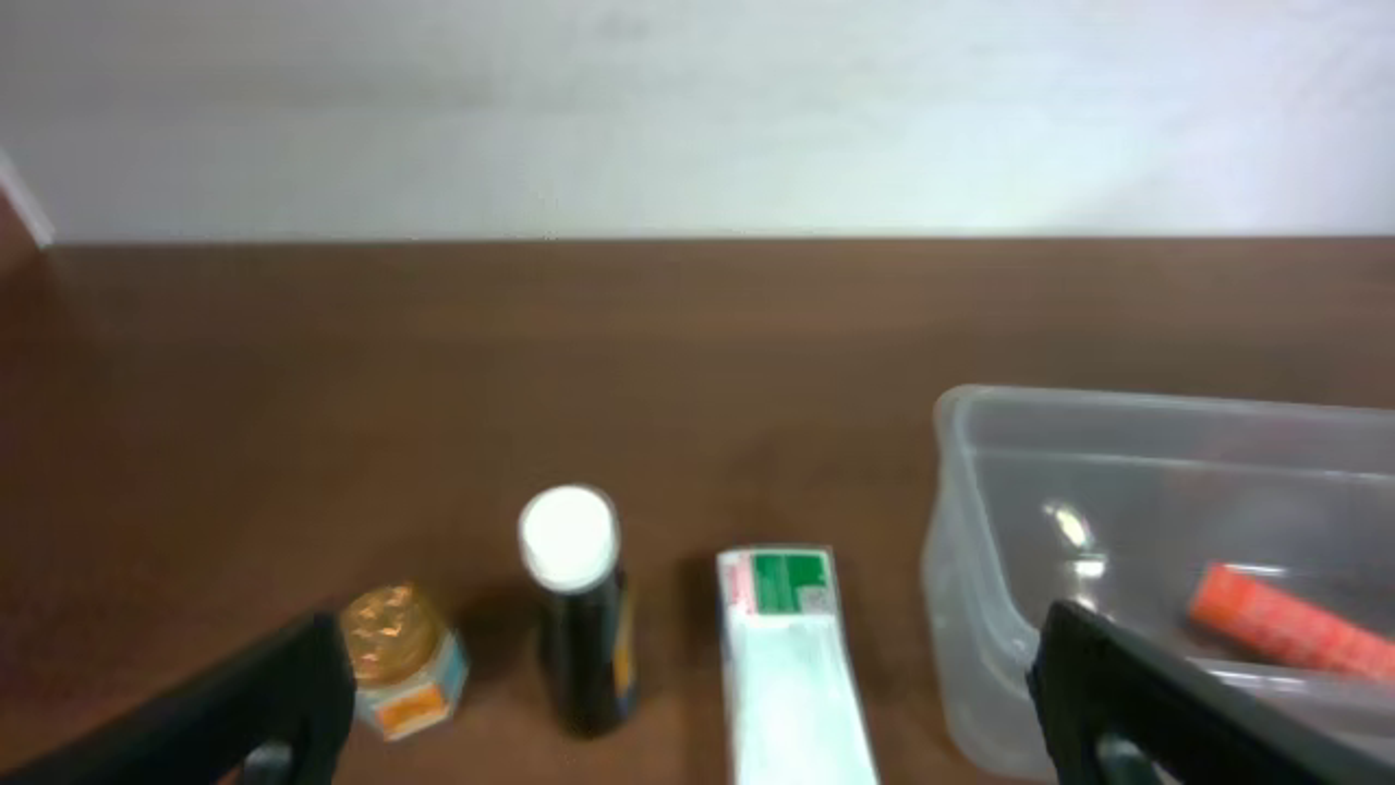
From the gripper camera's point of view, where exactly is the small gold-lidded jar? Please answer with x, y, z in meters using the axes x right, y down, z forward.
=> [-0.113, 0.092, 0.264]
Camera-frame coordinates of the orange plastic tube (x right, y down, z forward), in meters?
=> [0.250, 0.100, 0.298]
